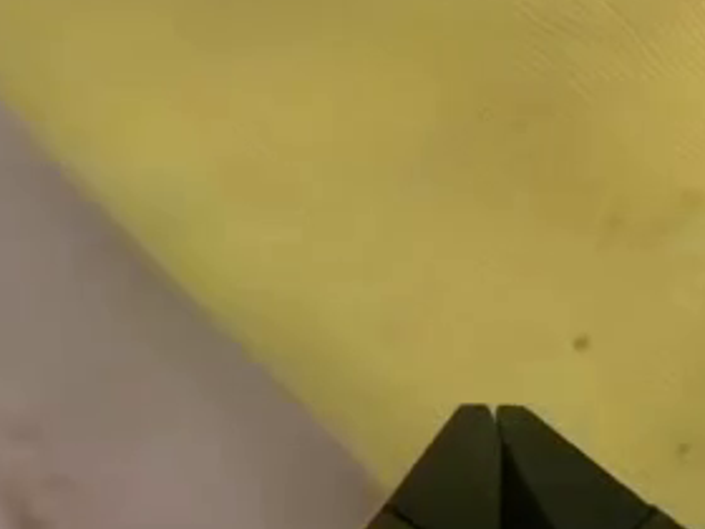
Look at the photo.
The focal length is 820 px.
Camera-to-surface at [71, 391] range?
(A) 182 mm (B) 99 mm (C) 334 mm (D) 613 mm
A
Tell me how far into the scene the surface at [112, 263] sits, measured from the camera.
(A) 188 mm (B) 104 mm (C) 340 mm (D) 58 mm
A
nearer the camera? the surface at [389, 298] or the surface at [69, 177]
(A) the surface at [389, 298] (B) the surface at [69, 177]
A
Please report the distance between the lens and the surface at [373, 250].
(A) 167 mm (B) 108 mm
A
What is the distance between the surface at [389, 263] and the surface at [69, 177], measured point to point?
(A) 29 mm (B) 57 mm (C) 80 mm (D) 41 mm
C
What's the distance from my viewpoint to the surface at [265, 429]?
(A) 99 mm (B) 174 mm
B
